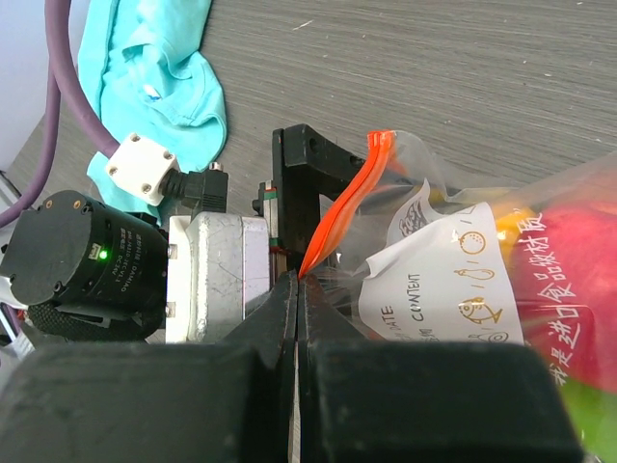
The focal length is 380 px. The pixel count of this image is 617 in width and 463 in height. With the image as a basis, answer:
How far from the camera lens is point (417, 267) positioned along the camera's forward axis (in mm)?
171

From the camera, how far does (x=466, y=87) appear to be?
0.309m

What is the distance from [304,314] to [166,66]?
474mm

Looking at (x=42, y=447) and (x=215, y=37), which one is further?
(x=215, y=37)

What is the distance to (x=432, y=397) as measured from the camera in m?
0.032

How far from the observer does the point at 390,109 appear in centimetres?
33.5

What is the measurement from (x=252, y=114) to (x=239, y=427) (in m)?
0.407

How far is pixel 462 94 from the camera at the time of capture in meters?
0.309

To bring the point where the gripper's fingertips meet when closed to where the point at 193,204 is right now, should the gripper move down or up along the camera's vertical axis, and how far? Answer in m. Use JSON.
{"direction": "up", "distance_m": 0.029}

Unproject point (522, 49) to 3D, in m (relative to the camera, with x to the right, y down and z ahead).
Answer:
(0.174, -0.148, 0.298)

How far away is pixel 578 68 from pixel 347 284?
0.256 m

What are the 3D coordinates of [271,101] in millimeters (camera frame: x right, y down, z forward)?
(-34, -143, 404)

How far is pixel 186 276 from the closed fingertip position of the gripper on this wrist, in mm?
46

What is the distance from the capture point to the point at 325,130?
36.0 centimetres

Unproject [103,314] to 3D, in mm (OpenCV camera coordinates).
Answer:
(-99, 39, 186)

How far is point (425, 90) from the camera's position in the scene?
1.067 feet

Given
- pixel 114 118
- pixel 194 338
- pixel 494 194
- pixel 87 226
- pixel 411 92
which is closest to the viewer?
pixel 194 338

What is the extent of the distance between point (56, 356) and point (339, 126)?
1.127 feet

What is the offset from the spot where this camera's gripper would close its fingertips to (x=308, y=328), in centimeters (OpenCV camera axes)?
(0.3, 0.3, -6.2)

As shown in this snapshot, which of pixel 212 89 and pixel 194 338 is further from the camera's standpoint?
pixel 212 89

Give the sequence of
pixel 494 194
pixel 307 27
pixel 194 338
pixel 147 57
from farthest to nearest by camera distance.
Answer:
pixel 147 57
pixel 307 27
pixel 494 194
pixel 194 338

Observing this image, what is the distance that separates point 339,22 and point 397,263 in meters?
0.326

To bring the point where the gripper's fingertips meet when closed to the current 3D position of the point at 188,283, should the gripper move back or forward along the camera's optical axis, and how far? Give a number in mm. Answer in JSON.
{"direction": "back", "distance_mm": 31}

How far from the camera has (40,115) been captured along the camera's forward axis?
680mm

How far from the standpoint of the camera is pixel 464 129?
11.75 inches

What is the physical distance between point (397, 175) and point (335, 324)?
0.477 ft
